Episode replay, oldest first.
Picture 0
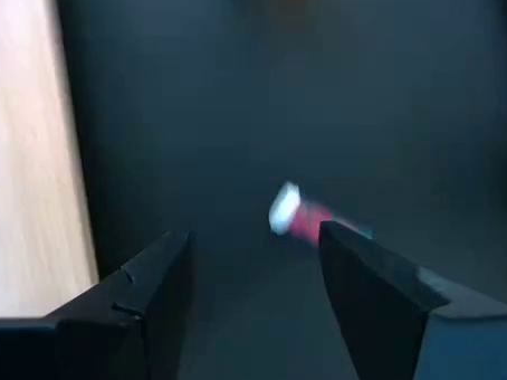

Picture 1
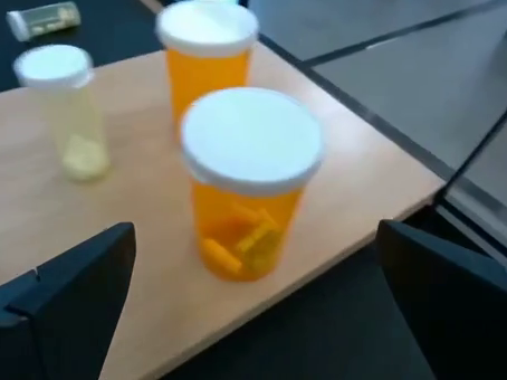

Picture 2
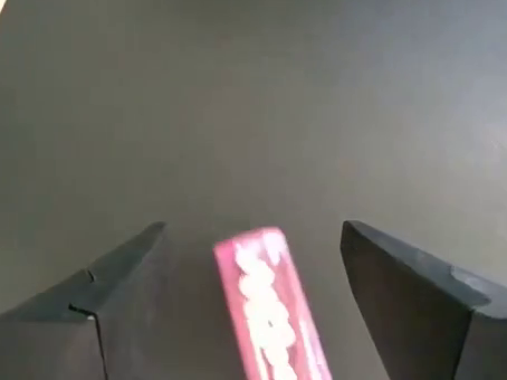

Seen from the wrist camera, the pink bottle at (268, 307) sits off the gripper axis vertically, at 0.02 meters down.
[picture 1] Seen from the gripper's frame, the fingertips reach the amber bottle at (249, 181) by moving 0.01 meters to the left, 0.02 meters up and 0.00 meters back.
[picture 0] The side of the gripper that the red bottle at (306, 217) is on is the right.
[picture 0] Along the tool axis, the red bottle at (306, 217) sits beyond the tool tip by 0.13 meters.
